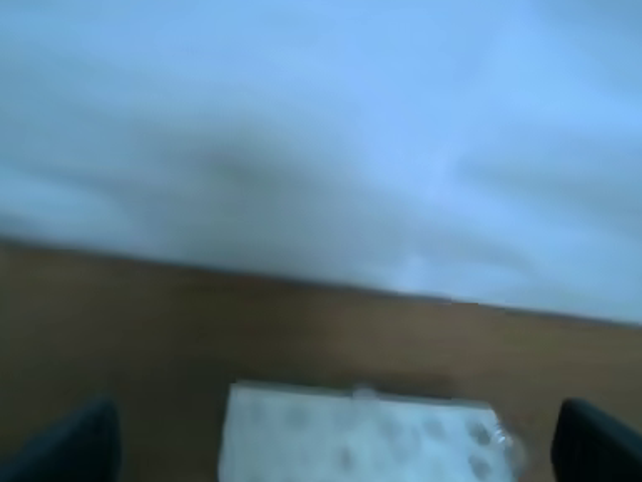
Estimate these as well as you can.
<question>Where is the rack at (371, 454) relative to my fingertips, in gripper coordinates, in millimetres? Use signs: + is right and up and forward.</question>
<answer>[13, -197, 166]</answer>
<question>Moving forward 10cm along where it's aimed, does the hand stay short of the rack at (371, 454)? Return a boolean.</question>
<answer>true</answer>
